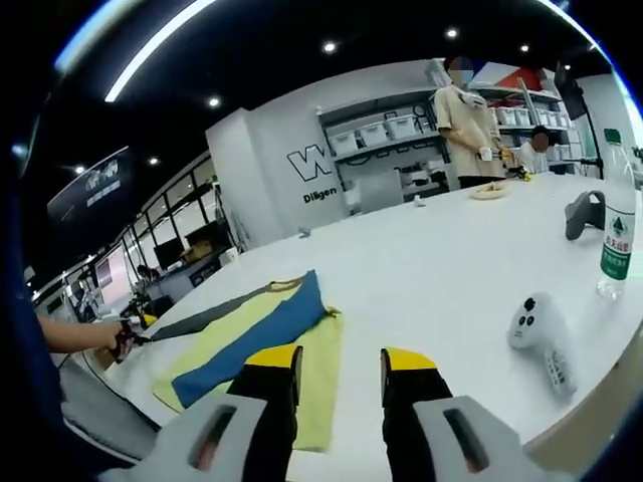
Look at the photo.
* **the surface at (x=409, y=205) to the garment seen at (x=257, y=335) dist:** 0.99 m.
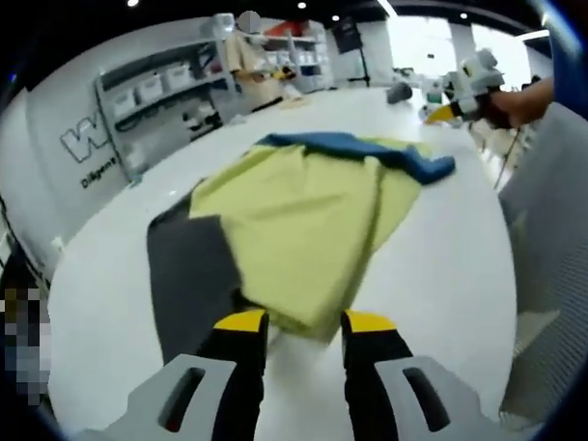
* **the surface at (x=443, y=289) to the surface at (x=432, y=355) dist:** 0.05 m.
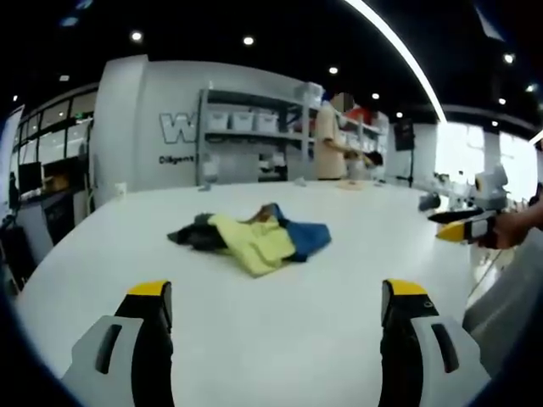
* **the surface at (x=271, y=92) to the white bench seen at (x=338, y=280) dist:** 3.33 m.
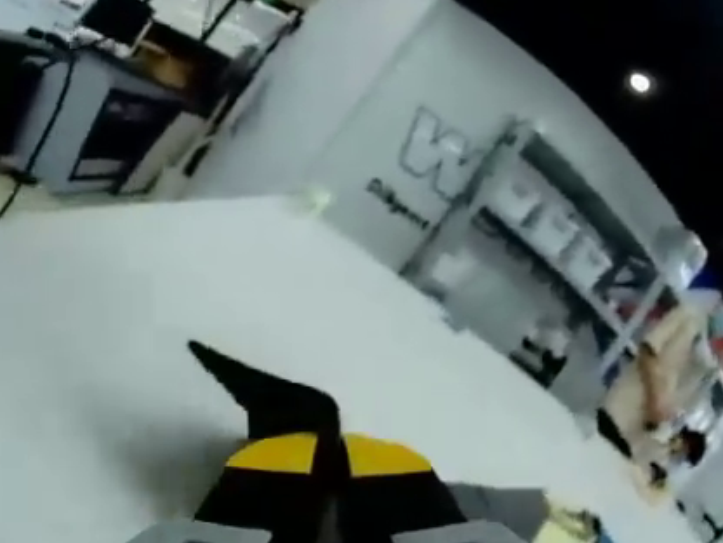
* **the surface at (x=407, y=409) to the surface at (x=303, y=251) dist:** 0.35 m.
